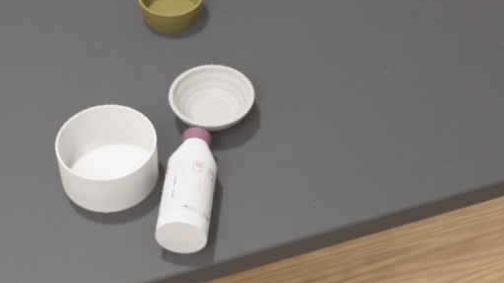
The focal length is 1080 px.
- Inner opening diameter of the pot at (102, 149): 98 mm
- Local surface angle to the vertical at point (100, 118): 0°
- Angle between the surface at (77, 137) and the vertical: 1°
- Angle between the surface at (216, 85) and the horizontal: 48°
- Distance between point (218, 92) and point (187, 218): 212 mm
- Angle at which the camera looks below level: 49°
